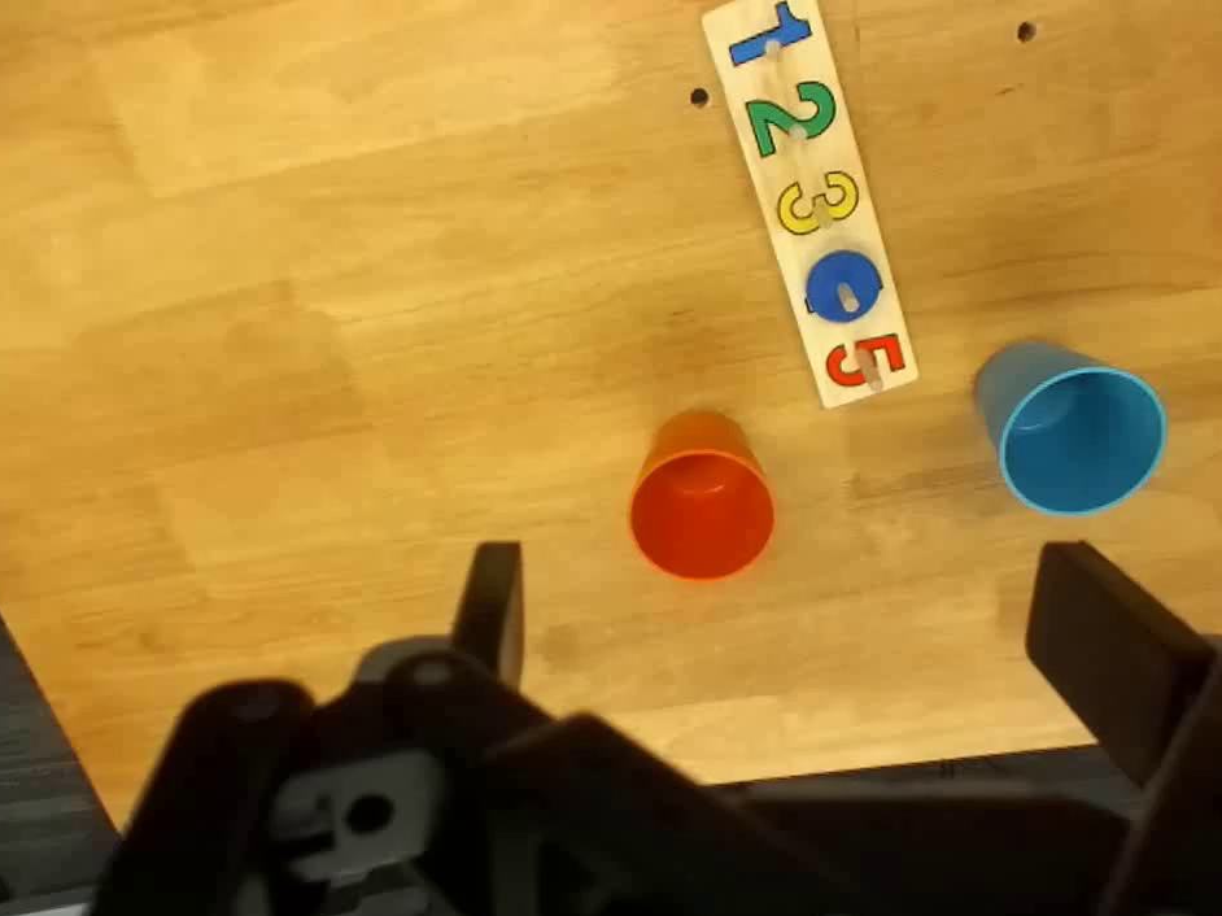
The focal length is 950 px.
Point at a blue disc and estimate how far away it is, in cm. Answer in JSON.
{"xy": [845, 286], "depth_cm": 50.9}
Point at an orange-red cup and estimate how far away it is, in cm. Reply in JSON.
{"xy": [703, 513], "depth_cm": 56.5}
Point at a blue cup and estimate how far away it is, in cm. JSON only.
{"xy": [1081, 440], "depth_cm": 51.0}
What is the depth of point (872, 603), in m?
0.59
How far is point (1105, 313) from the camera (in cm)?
50.8
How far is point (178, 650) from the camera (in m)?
0.65
